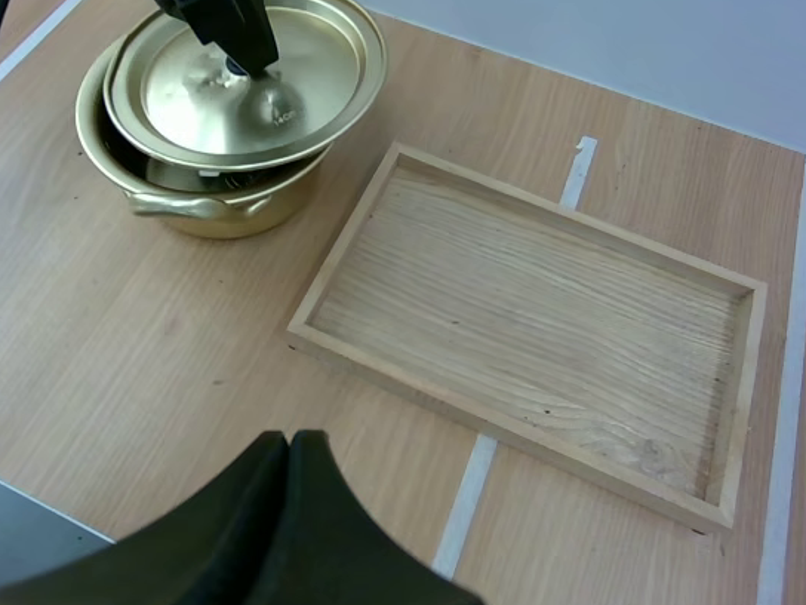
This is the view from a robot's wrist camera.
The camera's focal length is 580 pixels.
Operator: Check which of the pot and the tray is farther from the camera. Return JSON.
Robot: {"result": "tray"}
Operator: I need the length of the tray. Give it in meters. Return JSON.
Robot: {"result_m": 0.260}
